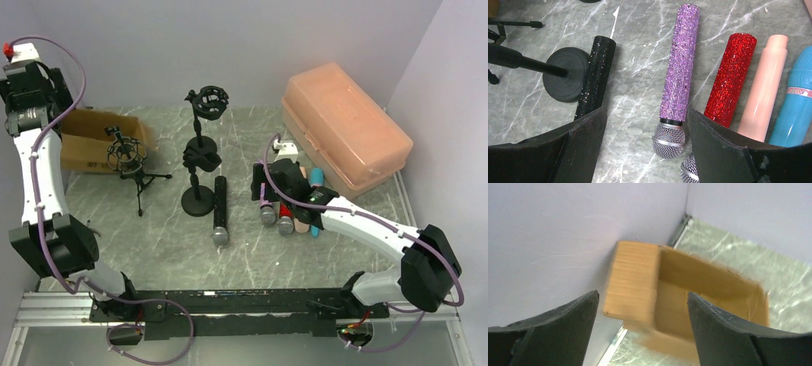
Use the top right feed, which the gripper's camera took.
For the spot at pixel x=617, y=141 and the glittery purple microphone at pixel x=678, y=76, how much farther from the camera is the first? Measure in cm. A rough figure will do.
It's 5 cm farther away.

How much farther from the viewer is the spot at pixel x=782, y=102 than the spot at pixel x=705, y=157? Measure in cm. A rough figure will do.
15 cm behind.

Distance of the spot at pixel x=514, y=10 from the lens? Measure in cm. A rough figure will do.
Close to 38 cm.

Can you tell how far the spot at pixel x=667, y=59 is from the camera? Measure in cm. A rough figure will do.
29 cm from the camera.

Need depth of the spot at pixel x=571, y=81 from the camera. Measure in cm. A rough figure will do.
Somewhere near 31 cm.

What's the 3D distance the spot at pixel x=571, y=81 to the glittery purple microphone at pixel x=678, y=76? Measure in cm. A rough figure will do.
~20 cm

